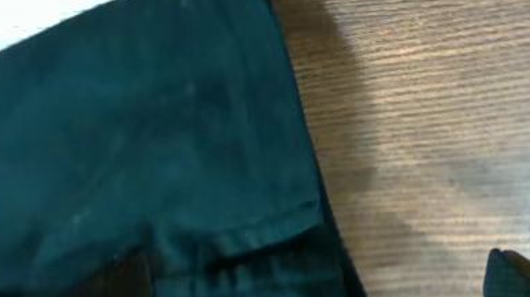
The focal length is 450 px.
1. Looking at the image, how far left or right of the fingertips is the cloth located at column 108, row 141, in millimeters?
84 to the left
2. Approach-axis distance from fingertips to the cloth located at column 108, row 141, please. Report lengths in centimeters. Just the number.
7.6
